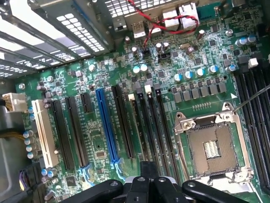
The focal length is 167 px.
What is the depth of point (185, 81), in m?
0.200
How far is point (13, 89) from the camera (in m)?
0.222
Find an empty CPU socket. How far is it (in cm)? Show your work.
Location: (211, 145)
Edge pixels: (207, 126), (217, 173)
Size in the image = sqrt((217 - 207)**2 + (173 - 126)**2) = 48 px
Actual size ~ 5.7 cm
Distance = focal length * actual size / size in the image = 167 * 5.7 / 48 = 19.8 cm
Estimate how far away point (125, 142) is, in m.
0.198
